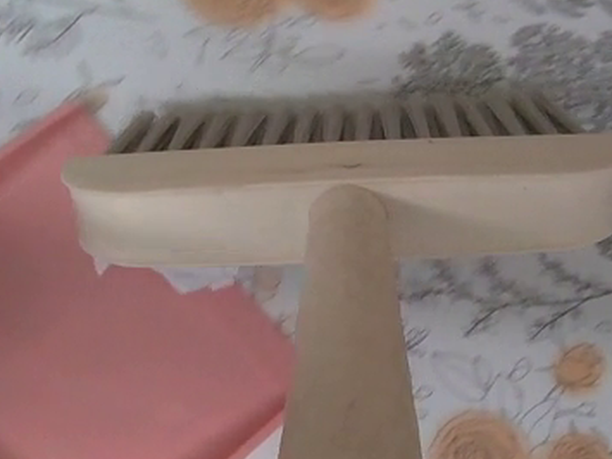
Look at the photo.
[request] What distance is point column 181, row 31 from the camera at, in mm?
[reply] 284 mm
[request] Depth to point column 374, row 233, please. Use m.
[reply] 0.151 m
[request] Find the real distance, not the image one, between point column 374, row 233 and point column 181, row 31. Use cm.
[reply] 17.0 cm
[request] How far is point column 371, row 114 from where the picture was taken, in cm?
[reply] 22.6 cm
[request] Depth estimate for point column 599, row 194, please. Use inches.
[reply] 6.6 in
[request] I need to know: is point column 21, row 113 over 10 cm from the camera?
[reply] yes
